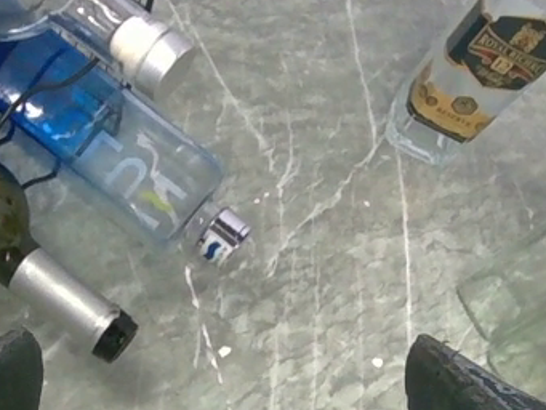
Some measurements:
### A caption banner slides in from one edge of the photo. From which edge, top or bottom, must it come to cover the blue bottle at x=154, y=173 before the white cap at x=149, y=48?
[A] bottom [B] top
A

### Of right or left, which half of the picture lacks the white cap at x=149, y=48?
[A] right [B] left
A

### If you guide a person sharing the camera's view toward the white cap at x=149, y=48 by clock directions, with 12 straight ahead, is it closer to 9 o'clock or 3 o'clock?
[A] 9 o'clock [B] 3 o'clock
A

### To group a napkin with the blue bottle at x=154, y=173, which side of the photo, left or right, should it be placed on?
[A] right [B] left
B

